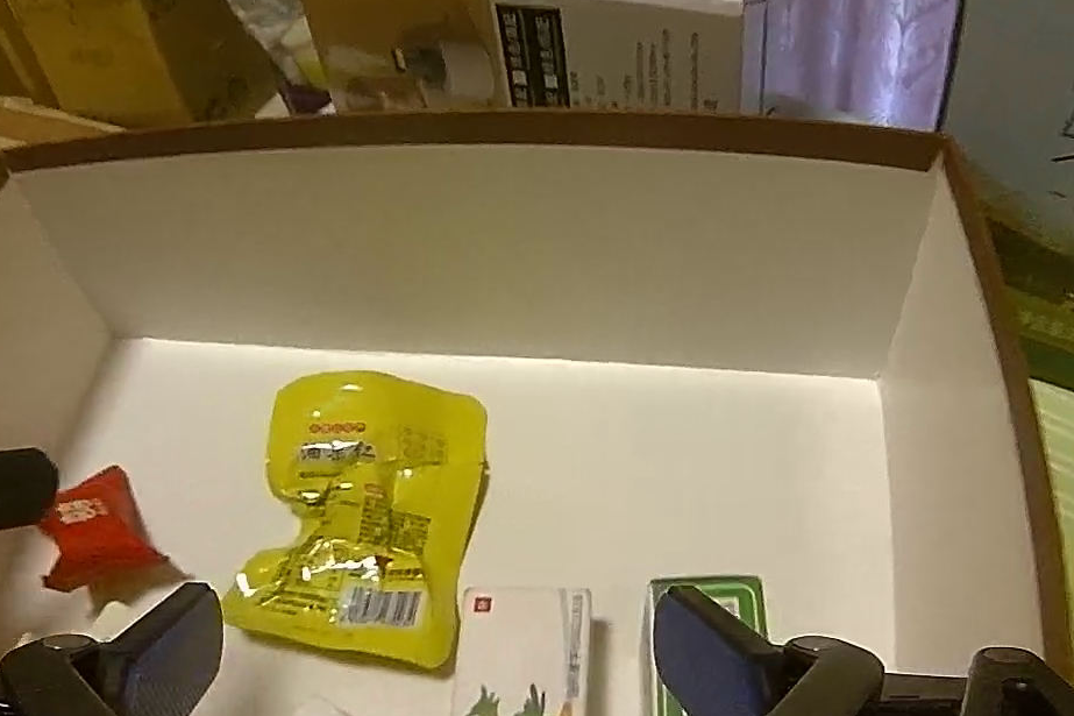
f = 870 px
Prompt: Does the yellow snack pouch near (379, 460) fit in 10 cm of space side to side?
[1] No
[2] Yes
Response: 2

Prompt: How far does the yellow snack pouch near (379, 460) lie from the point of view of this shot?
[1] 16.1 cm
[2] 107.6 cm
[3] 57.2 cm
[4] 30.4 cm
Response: 4

